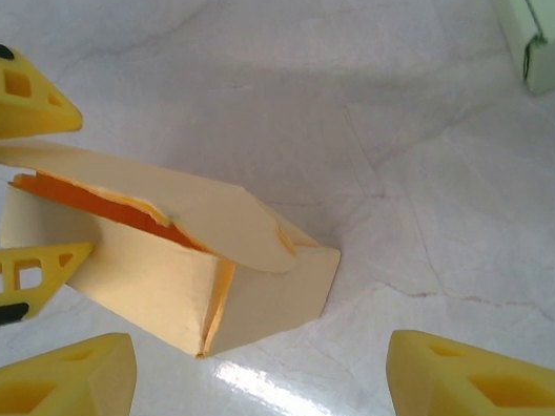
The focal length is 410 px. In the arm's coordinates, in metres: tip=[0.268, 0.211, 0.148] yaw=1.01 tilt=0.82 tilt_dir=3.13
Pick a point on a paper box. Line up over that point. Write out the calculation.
Paper box: at (196, 262)
Spot straight below the gripper: (391, 314)
Gap right in the picture ≈ -0.045 m
Gap up in the picture ≈ 0.024 m
Picture right, in the arm's axes = (cos(yaw), sin(yaw)) = (cos(1.01), sin(1.01)) = (0.532, 0.847)
Picture up, in the arm's axes = (-sin(yaw), cos(yaw)) = (-0.847, 0.532)
Move = gap right · picture right + gap up · picture up = -0.045 · (0.532, 0.847) + 0.024 · (-0.847, 0.532) = (-0.044, -0.025) m
Goal = tip + move = (0.268, 0.211) + (-0.044, -0.025) = (0.224, 0.186) m
Distance to move = √((-0.044)² + (-0.025)²) = 0.051 m
Lined up to begin with (within 0.02 m)? 0.051 ≥ 0.02, so no
